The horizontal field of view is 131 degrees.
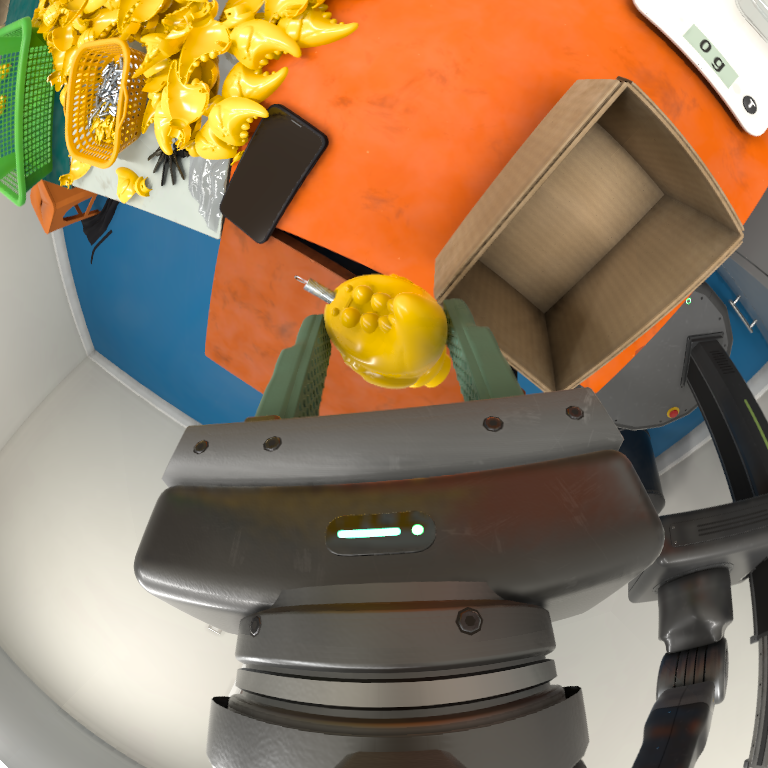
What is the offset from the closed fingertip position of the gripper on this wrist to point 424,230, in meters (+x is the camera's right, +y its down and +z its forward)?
(0.040, -0.124, 0.149)

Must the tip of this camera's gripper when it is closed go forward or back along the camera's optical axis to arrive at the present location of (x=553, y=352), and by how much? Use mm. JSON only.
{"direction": "forward", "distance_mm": 106}

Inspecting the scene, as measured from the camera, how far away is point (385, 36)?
18.4 centimetres

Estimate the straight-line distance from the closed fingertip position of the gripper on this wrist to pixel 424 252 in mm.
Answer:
200

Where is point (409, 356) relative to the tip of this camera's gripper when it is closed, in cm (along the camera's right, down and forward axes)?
(0.9, 1.9, -3.1)

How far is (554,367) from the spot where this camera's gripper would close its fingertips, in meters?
0.17

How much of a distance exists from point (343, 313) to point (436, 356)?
0.04 m

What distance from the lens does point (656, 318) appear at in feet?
0.54

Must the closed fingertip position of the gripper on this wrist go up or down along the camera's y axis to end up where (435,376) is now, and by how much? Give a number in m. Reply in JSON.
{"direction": "down", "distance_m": 0.025}

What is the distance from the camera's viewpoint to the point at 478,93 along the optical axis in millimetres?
204

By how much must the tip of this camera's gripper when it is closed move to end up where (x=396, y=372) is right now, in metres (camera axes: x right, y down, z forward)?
(0.005, 0.024, -0.017)

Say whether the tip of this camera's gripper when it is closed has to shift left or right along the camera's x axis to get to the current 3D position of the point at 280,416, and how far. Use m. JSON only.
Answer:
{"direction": "left", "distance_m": 0.033}

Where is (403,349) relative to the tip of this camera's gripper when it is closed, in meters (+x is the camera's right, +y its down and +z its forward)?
(0.007, 0.016, -0.033)

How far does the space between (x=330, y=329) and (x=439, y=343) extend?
0.165 feet

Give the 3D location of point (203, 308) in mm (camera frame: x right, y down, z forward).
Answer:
(-912, -381, 1502)

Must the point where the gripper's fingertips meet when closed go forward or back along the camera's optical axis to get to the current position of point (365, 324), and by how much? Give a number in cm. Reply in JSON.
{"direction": "back", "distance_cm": 2.3}

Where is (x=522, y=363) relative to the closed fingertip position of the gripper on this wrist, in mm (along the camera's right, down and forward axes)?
(100, 14, 69)

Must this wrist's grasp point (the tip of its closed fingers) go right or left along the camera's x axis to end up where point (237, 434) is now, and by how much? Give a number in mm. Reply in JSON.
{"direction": "left", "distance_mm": 37}

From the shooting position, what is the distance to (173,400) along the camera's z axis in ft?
7.52

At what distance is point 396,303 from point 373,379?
5.2 centimetres
